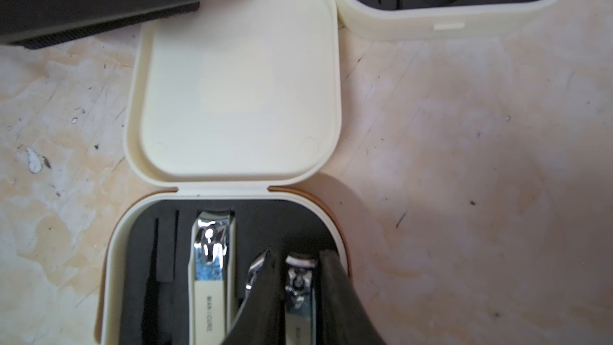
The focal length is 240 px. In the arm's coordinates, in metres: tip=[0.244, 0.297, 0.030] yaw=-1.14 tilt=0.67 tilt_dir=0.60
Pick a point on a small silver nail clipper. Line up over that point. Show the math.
Small silver nail clipper: at (300, 293)
Where the gripper would land: (297, 275)
Offset right in the picture ≈ 0.002 m
Offset up in the picture ≈ -0.006 m
Picture right, in the arm's axes = (cos(yaw), sin(yaw)) = (cos(-1.14), sin(-1.14)) = (0.418, -0.909)
Picture up, in the arm's axes = (-sin(yaw), cos(yaw)) = (0.909, 0.418)
Move = offset right × picture right + offset up × picture up = 0.002 × (0.418, -0.909) + (-0.006) × (0.909, 0.418) = (-0.005, -0.004) m
Target = tip + move = (0.244, 0.297) + (-0.005, -0.004) = (0.239, 0.293) m
Distance to move = √((-0.005)² + (-0.004)²) = 0.006 m
Lined up before moving (within 0.02 m)? 0.006 < 0.02, so yes
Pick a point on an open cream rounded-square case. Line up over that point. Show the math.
Open cream rounded-square case: at (110, 260)
Where the gripper would land: (297, 275)
Offset right in the picture ≈ -0.095 m
Offset up in the picture ≈ -0.001 m
Picture right, in the arm's axes = (cos(yaw), sin(yaw)) = (cos(-1.14), sin(-1.14)) = (0.418, -0.909)
Picture up, in the arm's axes = (-sin(yaw), cos(yaw)) = (0.909, 0.418)
Move = offset right × picture right + offset up × picture up = -0.095 × (0.418, -0.909) + (-0.001) × (0.909, 0.418) = (-0.041, 0.086) m
Target = tip + move = (0.244, 0.297) + (-0.041, 0.086) = (0.203, 0.383) m
Distance to move = √((-0.041)² + 0.086²) = 0.095 m
Lined up before moving (within 0.02 m)? 0.095 ≥ 0.02, so no
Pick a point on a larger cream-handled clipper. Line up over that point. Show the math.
Larger cream-handled clipper: at (211, 272)
Where the gripper would land: (297, 275)
Offset right in the picture ≈ -0.040 m
Offset up in the picture ≈ -0.003 m
Picture right, in the arm's axes = (cos(yaw), sin(yaw)) = (cos(-1.14), sin(-1.14)) = (0.418, -0.909)
Picture up, in the arm's axes = (-sin(yaw), cos(yaw)) = (0.909, 0.418)
Move = offset right × picture right + offset up × picture up = -0.040 × (0.418, -0.909) + (-0.003) × (0.909, 0.418) = (-0.019, 0.035) m
Target = tip + move = (0.244, 0.297) + (-0.019, 0.035) = (0.225, 0.332) m
Distance to move = √((-0.019)² + 0.035²) = 0.040 m
Lined up before moving (within 0.02 m)? 0.040 ≥ 0.02, so no
